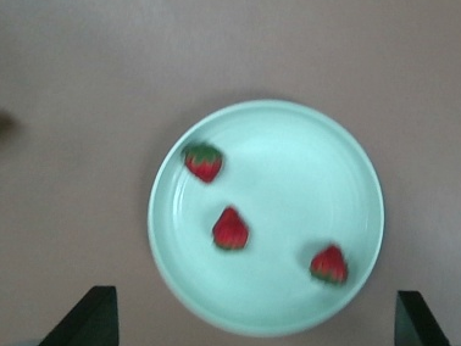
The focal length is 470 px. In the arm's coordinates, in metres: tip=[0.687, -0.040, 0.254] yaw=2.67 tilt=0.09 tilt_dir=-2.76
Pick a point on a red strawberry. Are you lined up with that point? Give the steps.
Red strawberry: at (229, 230)
Spot straight below the gripper: (259, 202)
Offset right in the picture ≈ -0.025 m
Offset up in the picture ≈ -0.019 m
Picture right, in the arm's axes = (cos(yaw), sin(yaw)) = (cos(2.67), sin(2.67)) = (-0.891, 0.454)
Picture up, in the arm's axes = (-sin(yaw), cos(yaw)) = (-0.454, -0.891)
Move = offset right · picture right + offset up · picture up = -0.025 · (-0.891, 0.454) + (-0.019) · (-0.454, -0.891) = (0.031, 0.006) m
Goal = tip + move = (0.687, -0.040) + (0.031, 0.006) = (0.718, -0.034) m
Length of the move = √(0.031² + 0.006²) = 0.032 m
Lined up (within 0.02 m)? 0.032 ≥ 0.02, so no
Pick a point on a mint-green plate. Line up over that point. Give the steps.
Mint-green plate: at (300, 180)
Spot straight below the gripper: (259, 202)
Offset right in the picture ≈ 0.037 m
Offset up in the picture ≈ 0.018 m
Picture right, in the arm's axes = (cos(yaw), sin(yaw)) = (cos(2.67), sin(2.67)) = (-0.891, 0.454)
Picture up, in the arm's axes = (-sin(yaw), cos(yaw)) = (-0.454, -0.891)
Move = offset right · picture right + offset up · picture up = 0.037 · (-0.891, 0.454) + 0.018 · (-0.454, -0.891) = (-0.041, 0.001) m
Goal = tip + move = (0.687, -0.040) + (-0.041, 0.001) = (0.646, -0.039) m
Length of the move = √((-0.041)² + 0.001²) = 0.041 m
Lined up before moving (within 0.02 m)? 0.041 ≥ 0.02, so no
